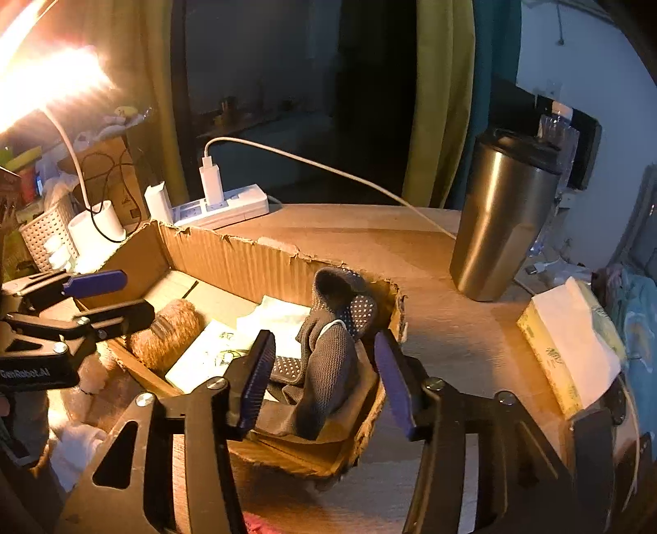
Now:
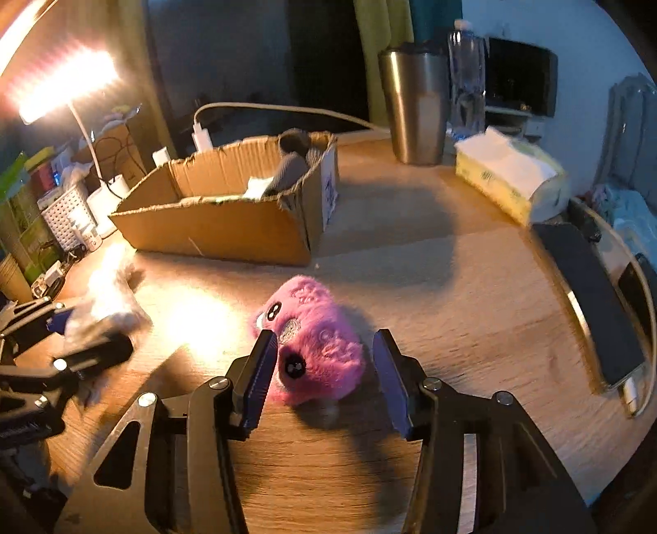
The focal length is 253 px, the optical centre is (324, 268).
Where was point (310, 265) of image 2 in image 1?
hidden
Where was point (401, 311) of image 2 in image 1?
out of view
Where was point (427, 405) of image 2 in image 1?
on the gripper
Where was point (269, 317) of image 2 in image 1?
out of view
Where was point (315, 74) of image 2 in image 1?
[358, 107]
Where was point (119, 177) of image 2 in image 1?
[108, 204]
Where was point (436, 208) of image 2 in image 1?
[489, 390]
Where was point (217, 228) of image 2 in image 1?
hidden
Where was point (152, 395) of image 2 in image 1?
on the gripper
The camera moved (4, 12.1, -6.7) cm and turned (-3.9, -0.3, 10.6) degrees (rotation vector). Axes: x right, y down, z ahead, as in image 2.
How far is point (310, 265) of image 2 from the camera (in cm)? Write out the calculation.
Same point in image 1: hidden, so can't triangulate
Estimated depth: about 19.8 cm
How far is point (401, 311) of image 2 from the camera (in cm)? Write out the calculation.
Same point in image 1: out of view, so can't triangulate
Estimated depth: about 15.4 cm
